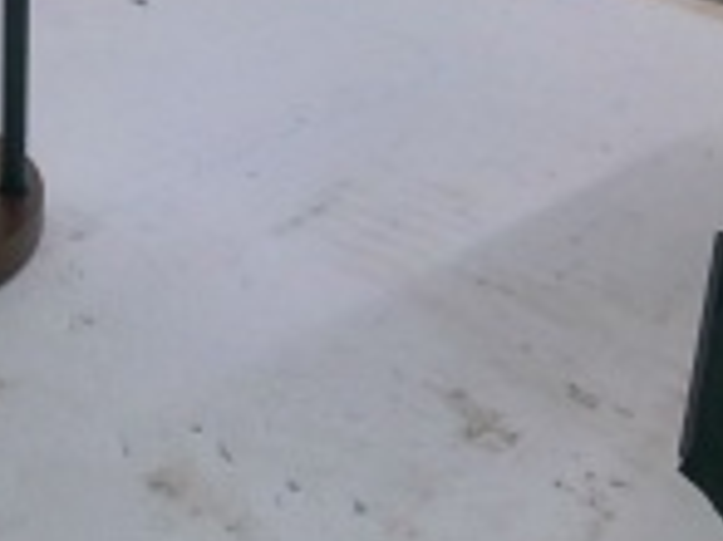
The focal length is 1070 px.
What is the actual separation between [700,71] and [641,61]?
2.6cm

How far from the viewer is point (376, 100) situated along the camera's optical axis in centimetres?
41.1

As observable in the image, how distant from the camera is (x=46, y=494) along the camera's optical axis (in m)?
0.203

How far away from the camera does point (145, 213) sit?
12.03 inches

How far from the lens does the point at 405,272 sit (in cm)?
30.2

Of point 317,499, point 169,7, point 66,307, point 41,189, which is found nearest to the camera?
point 317,499

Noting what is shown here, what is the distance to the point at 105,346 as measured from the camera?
247 mm

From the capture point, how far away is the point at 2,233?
0.862 feet

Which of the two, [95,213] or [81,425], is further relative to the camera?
[95,213]

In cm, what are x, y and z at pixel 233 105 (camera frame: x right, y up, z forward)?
(-4.7, 6.0, 38.6)

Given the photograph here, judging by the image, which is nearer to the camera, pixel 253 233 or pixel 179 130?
pixel 253 233

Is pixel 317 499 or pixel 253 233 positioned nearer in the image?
pixel 317 499

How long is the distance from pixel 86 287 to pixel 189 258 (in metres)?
0.033

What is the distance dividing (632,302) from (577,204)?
0.059m

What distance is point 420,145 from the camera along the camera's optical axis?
38.1 cm

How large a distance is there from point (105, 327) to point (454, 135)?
181 mm

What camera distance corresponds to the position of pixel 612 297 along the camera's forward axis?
12.24 inches

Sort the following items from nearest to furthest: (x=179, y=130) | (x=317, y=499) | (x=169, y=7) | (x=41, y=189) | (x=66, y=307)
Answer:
(x=317, y=499)
(x=66, y=307)
(x=41, y=189)
(x=179, y=130)
(x=169, y=7)

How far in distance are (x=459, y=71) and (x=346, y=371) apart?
23.0 centimetres

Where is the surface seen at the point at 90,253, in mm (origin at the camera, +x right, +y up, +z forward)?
(-73, 5, 281)

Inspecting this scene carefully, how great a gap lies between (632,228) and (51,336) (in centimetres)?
19.3

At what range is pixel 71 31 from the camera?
421 millimetres

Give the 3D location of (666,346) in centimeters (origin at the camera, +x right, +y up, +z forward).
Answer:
(7.9, -2.0, 29.4)
